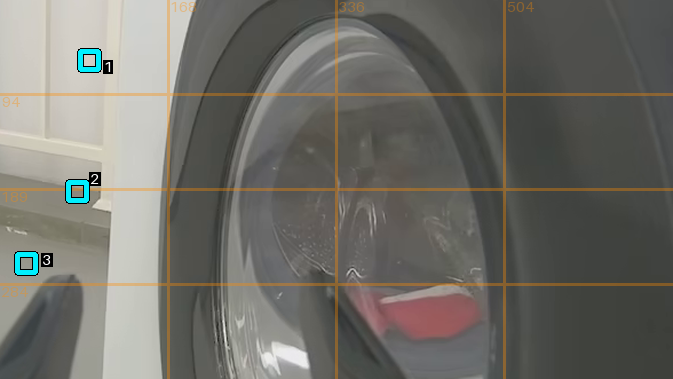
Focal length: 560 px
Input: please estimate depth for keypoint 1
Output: Maybe 133 centimeters.
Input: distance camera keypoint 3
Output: I'd estimate 123 centimeters.
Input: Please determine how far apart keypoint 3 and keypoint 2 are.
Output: The distance is about 35 centimeters.
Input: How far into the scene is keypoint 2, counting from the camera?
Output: Its depth is about 153 centimeters.
